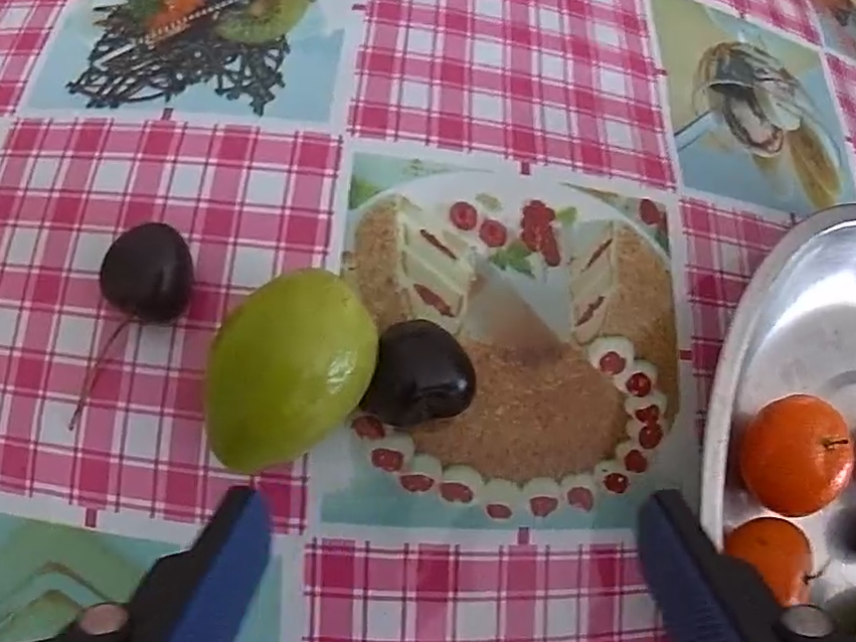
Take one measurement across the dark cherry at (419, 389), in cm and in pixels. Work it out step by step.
Real size ≈ 2.9 cm
Opposite edges: (407, 431), (439, 326)
Size in pixels = √((439 - 407)² + (431 - 326)²) = 110 px
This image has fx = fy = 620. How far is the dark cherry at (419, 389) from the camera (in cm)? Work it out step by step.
Distance = focal length × real size / size in pixels = 620 × 2.9 / 110 = 16.3 cm
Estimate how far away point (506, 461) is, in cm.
17.3
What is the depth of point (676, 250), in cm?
20.7
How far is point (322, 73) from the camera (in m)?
0.196
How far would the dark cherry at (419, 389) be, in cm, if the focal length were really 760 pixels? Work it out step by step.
Distance = focal length × real size / size in pixels = 760 × 2.9 / 110 = 20.0 cm
